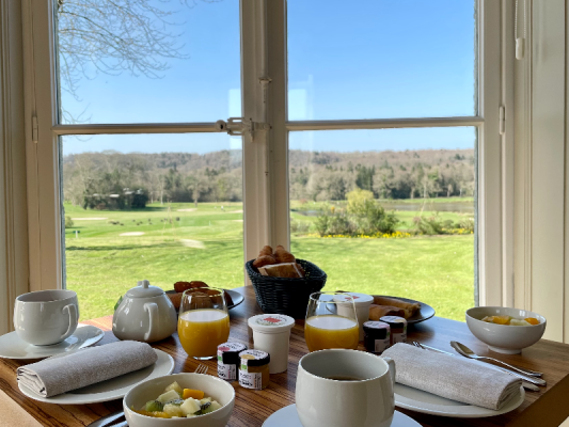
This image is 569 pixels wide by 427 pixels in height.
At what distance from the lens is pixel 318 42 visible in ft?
6.85

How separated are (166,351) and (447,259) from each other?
1.54 m

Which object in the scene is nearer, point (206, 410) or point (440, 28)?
point (206, 410)

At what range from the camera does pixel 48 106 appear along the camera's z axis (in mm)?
2018

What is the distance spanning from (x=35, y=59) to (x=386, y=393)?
2109 millimetres

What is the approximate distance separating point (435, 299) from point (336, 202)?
0.64m

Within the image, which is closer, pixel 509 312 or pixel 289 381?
pixel 289 381

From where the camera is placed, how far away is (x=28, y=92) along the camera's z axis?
79.1 inches

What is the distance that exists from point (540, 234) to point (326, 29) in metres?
1.28

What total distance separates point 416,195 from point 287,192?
1.96 ft

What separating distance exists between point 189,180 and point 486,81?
141 centimetres

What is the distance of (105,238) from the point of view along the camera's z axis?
82.9 inches

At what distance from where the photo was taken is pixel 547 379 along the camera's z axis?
817mm

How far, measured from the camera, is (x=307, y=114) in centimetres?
211

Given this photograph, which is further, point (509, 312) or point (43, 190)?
point (43, 190)

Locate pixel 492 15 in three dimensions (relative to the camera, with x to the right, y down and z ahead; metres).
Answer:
(0.91, -0.87, 2.00)

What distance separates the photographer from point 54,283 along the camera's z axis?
2033 millimetres

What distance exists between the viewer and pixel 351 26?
208 centimetres

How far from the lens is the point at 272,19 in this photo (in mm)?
2072

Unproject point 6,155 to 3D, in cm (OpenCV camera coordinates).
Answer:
(-119, -25, 191)

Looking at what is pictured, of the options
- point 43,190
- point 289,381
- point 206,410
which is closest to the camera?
point 206,410

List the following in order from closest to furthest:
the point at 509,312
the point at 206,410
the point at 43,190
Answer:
the point at 206,410 < the point at 509,312 < the point at 43,190

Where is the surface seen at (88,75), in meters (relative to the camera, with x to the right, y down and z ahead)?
(-0.90, -0.64, 2.07)
